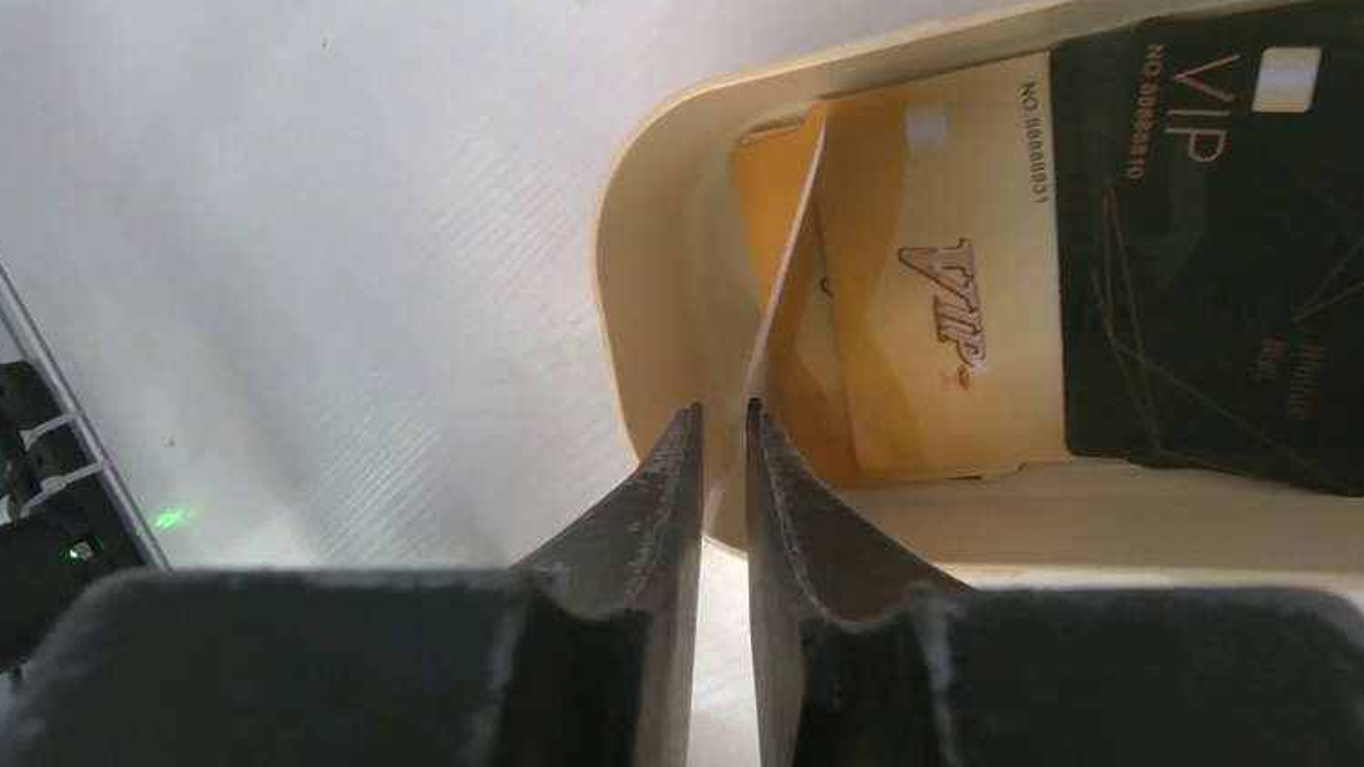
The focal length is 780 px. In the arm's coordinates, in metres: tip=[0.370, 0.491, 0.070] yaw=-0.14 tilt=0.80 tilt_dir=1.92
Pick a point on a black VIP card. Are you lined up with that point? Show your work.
Black VIP card: pixel (1265, 129)
Going straight down, the gripper lands at: (806, 369)
Gap right in the picture ≈ 0.088 m
Gap up in the picture ≈ 0.056 m
Picture right, in the arm's axes = (cos(yaw), sin(yaw)) = (cos(-0.14), sin(-0.14)) = (0.990, -0.140)
Picture up, in the arm's axes = (-sin(yaw), cos(yaw)) = (0.140, 0.990)
Move = gap right × picture right + gap up × picture up = 0.088 × (0.990, -0.140) + 0.056 × (0.140, 0.990) = (0.095, 0.043) m
Target = tip + move = (0.370, 0.491) + (0.095, 0.043) = (0.465, 0.534) m
Length of the move = √(0.095² + 0.043²) = 0.104 m
Lined up (within 0.02 m)? 0.104 ≥ 0.02, so no
